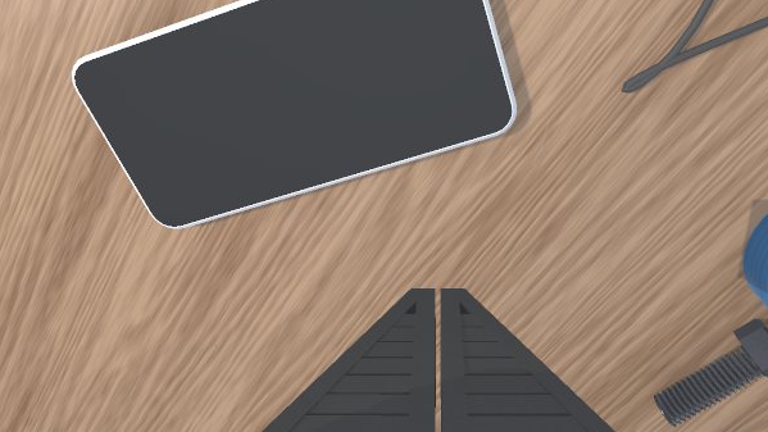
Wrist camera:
1. For the next grasp on the phone, shift left or shift right? Reply in plain English.
To grasp the phone, the jaws have to slide left.
2. How far does the TCP still need to travel forward to reach the level of the phone (centimeters)? No need to be exact. Reply in plain English.
Along where the gripper points, the separation between its tips and the phone is 11 cm.
3. In a straight line, how far is the bolt from the fingertips (centimeters)? No need to be exact. Reply in plain English.
Right now, the bolt is 20 cm from the gripper tips.
4. which way to nudge the arm for pixel (200,158), left or right
Reply in plain English.
To line up with pixel (200,158), the gripper must shift left.
5. Along the tool's up/down axis, how far is the phone from the gripper's pointing line (centimeters)? No need to be exact. Reply in plain English.
In the end effector frame, the vertical misalignment between the approach axis and the phone is 2 cm up.
